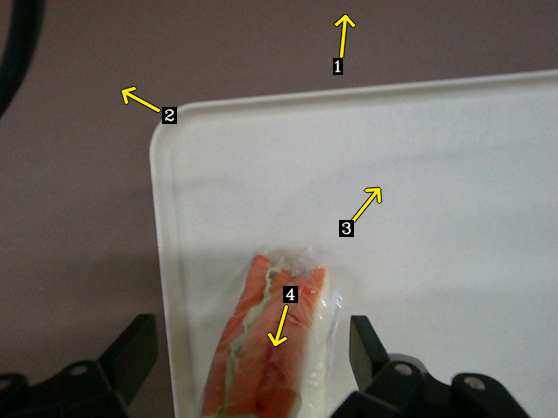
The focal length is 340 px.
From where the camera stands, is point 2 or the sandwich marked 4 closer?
Looking at point 2 and the sandwich marked 4, what sits nearer the lens is the sandwich marked 4.

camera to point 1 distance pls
Point 1 appears at a camera distance of 232 mm.

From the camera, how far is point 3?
Point 3 appears at a camera distance of 234 mm.

